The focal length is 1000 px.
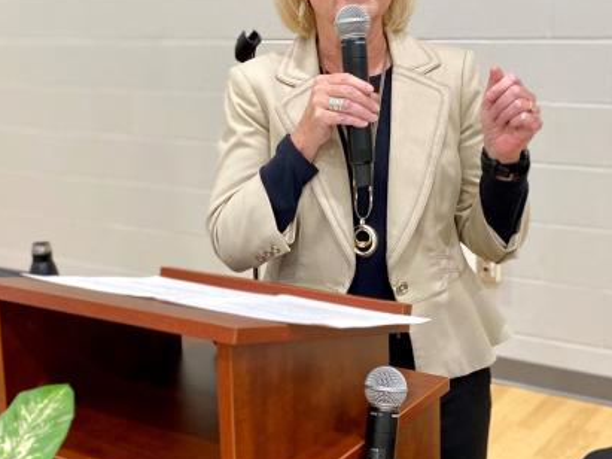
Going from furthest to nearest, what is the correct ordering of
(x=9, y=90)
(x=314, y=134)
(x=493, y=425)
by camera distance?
(x=9, y=90) > (x=493, y=425) > (x=314, y=134)

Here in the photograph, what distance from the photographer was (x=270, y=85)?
1444 millimetres

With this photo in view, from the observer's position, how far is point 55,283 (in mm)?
992

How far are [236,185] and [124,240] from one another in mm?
2811

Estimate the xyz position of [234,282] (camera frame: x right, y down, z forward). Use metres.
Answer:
(-0.09, 0.06, 1.17)

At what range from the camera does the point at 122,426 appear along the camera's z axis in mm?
1054

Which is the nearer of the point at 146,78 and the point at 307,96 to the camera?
the point at 307,96

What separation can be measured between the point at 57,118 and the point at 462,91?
3.03 m

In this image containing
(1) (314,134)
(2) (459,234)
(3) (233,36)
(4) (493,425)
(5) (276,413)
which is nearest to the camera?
(5) (276,413)

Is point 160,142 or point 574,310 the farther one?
point 160,142

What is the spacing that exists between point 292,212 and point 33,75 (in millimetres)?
3184

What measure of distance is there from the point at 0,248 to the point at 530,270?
2.48 m

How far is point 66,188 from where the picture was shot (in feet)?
14.0

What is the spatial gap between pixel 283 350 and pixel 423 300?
1.63ft

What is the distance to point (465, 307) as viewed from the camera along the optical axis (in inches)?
57.4

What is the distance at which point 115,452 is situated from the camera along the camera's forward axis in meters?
1.00

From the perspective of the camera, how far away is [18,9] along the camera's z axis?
4.19 m

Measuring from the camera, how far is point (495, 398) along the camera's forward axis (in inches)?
130

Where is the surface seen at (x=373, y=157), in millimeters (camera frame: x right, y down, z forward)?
(86, -94, 1310)

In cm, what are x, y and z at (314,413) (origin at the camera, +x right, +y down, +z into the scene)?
(1, 19, 102)

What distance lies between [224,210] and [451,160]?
34cm

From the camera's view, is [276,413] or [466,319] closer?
[276,413]

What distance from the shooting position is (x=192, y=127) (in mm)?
3840
